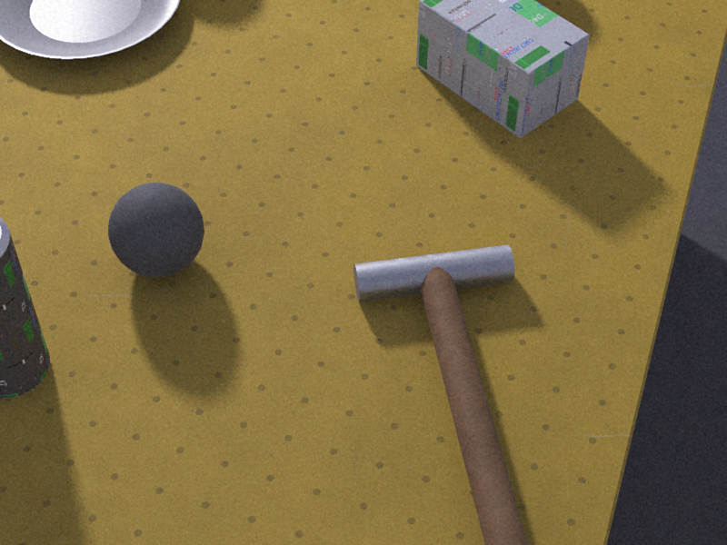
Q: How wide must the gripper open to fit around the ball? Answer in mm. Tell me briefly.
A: To fit around the ball, the fingers should spread 65 millimeters.
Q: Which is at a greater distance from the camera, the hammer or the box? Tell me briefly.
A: Of the hammer and the box, the one sitting further away is the box.
